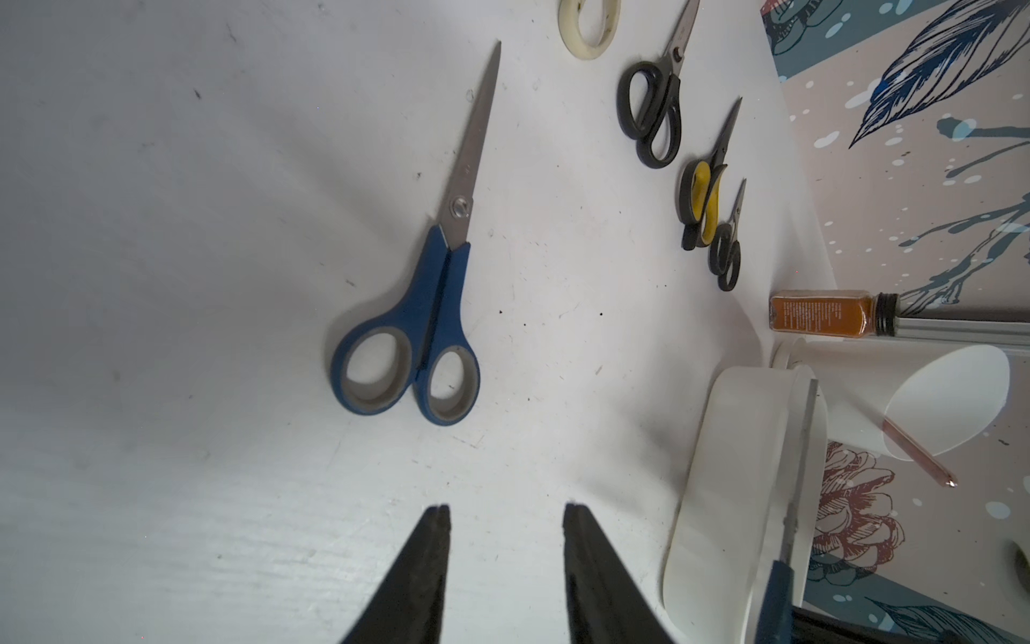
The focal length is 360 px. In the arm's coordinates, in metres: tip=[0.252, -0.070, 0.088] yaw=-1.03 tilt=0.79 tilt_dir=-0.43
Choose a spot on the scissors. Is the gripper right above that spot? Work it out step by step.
Scissors: pixel (424, 320)
Where the gripper would land: (392, 432)
Offset right in the picture ≈ 0.012 m
Offset up in the picture ≈ 0.045 m
Picture right, in the arm's axes = (cos(yaw), sin(yaw)) = (cos(-1.03), sin(-1.03)) = (0.515, -0.857)
Picture up, in the arm's axes = (-sin(yaw), cos(yaw)) = (0.857, 0.515)
Move = offset right × picture right + offset up × picture up = 0.012 × (0.515, -0.857) + 0.045 × (0.857, 0.515) = (0.045, 0.013) m
Target = tip + move = (0.252, -0.070) + (0.045, 0.013) = (0.297, -0.057) m
Distance to move = √(0.045² + 0.013²) = 0.047 m
Lined up (within 0.02 m)? 0.047 ≥ 0.02, so no
